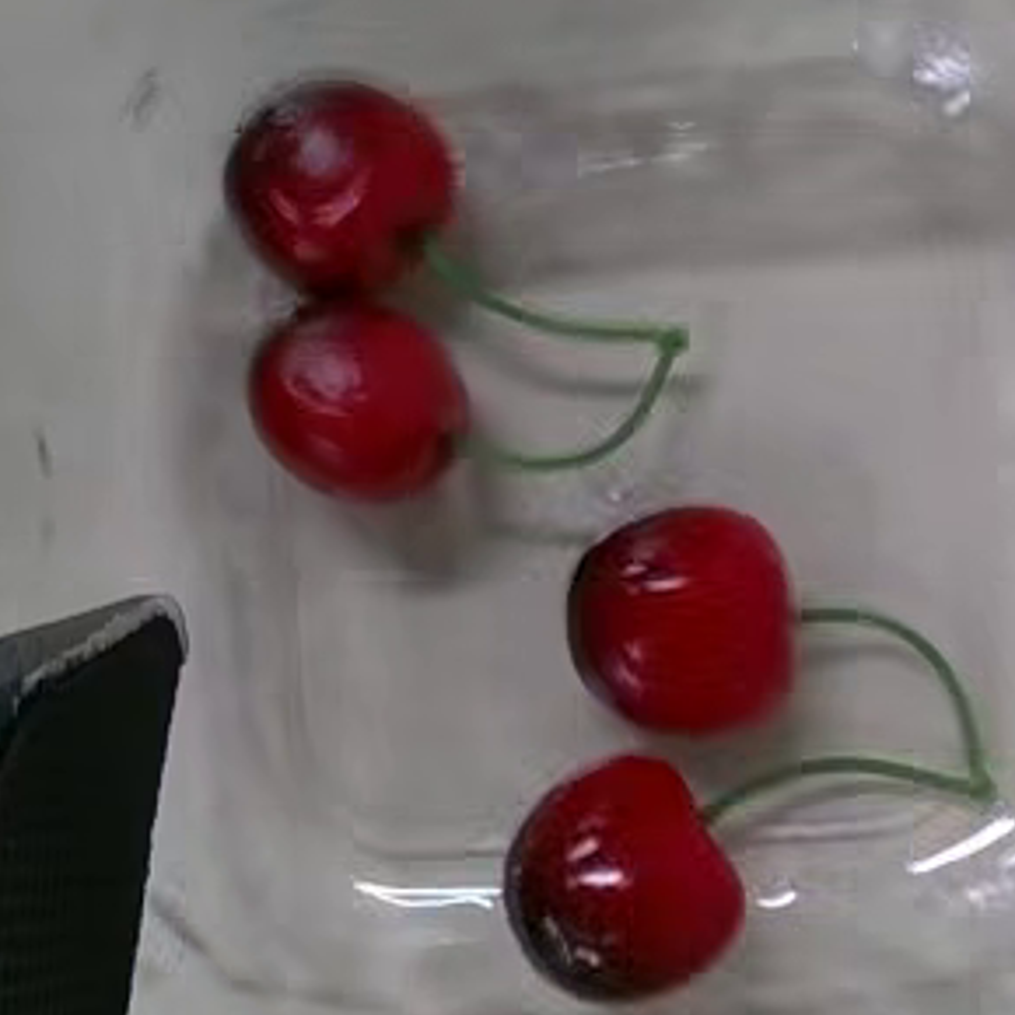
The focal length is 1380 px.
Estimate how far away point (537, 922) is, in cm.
17.8
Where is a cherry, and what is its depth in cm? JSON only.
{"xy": [355, 386], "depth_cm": 18.2}
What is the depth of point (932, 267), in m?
0.20
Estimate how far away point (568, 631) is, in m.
0.19
